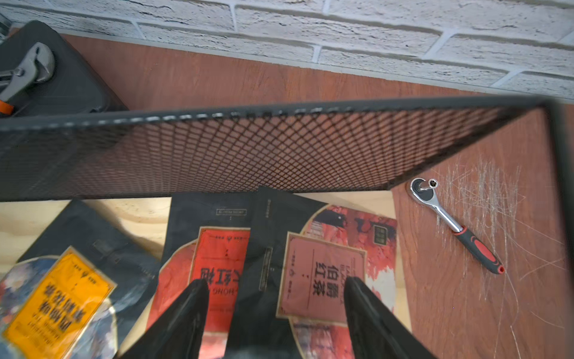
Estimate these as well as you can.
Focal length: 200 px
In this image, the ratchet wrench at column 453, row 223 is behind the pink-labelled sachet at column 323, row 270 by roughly 0.163 m.
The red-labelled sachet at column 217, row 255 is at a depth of 0.122 m.
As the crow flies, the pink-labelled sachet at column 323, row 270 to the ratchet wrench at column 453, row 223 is 0.272 m.
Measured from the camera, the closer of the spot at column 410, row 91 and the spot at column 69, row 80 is the spot at column 69, row 80.
